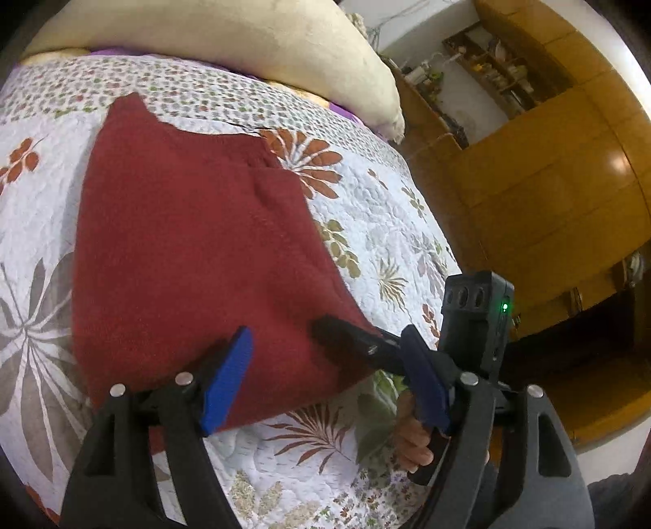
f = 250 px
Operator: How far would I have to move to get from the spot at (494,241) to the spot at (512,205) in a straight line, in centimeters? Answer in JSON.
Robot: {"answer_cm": 26.6}
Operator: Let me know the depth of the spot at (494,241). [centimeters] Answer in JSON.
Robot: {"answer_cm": 132.0}
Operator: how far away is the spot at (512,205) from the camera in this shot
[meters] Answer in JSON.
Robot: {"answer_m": 1.210}
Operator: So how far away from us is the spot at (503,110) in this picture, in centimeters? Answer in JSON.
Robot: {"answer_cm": 142.9}
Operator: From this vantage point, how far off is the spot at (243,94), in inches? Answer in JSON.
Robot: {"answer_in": 13.4}
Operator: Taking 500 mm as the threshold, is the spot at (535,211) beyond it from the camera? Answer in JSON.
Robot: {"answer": true}
